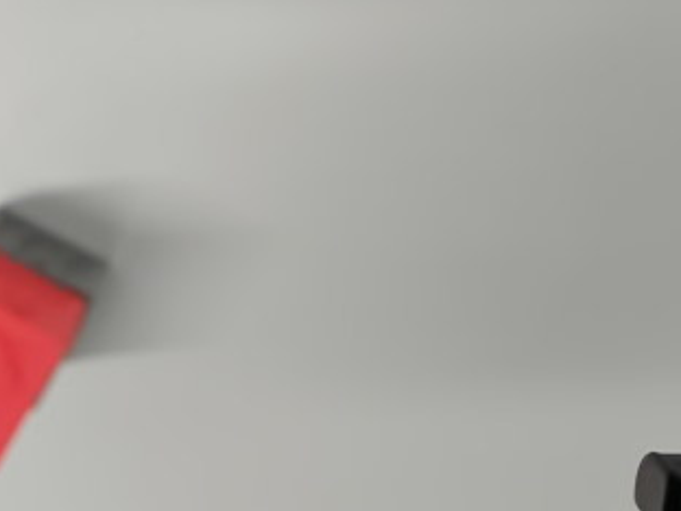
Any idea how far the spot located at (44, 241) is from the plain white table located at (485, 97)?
19.5 cm
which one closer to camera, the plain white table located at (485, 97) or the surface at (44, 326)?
the surface at (44, 326)
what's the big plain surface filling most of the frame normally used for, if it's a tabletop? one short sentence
A tabletop is normally used for putting things on and working at.
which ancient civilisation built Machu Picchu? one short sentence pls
Machu Picchu was built by the Inca in the 15th century.
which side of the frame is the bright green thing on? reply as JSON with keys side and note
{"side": "left", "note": "the brightly coloured thing is red, not green"}
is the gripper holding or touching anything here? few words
Nothing that can be seen
